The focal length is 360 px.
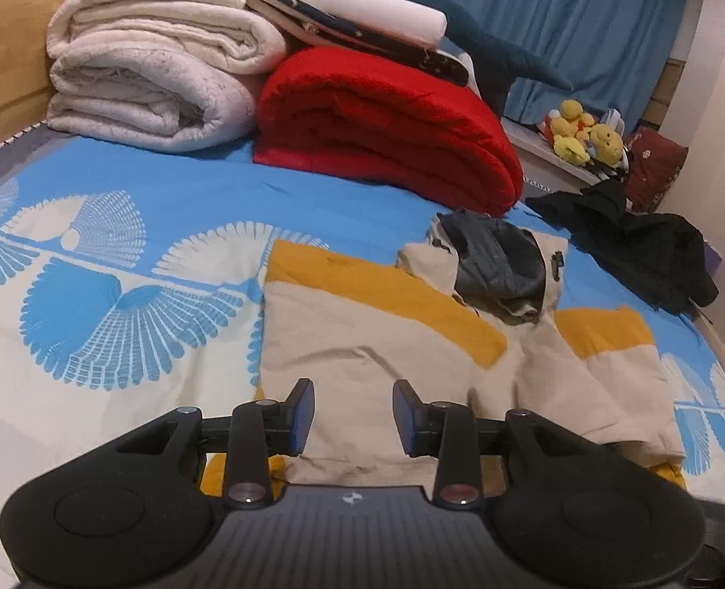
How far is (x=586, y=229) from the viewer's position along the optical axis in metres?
0.925

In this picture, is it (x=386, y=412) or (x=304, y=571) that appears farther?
(x=386, y=412)

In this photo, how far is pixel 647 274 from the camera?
79.1 centimetres

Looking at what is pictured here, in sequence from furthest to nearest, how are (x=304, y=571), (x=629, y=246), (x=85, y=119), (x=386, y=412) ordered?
(x=629, y=246), (x=85, y=119), (x=386, y=412), (x=304, y=571)

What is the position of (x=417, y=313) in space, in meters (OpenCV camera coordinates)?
(0.057, 0.020, 0.370)

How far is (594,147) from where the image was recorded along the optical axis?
1179 millimetres

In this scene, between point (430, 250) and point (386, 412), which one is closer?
point (386, 412)

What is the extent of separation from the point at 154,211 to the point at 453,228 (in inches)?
18.11

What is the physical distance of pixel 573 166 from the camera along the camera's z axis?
45.49 inches

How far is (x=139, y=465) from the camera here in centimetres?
5.9

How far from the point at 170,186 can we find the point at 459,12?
0.763 m

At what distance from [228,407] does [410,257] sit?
0.951 ft

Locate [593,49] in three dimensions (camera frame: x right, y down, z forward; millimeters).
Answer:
(1303, -1382, 1354)

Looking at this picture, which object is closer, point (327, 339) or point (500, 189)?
point (327, 339)

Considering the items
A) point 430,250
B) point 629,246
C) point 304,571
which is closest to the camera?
point 304,571

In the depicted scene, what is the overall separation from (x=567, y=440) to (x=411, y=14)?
799 millimetres

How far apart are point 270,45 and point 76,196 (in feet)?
1.521

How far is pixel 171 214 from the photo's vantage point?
478mm

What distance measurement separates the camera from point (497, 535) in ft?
0.157

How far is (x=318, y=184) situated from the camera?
668 mm

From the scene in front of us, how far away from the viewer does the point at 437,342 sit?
1.146 ft

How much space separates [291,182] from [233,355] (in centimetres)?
41.1

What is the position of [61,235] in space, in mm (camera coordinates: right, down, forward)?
(-426, -87, 375)
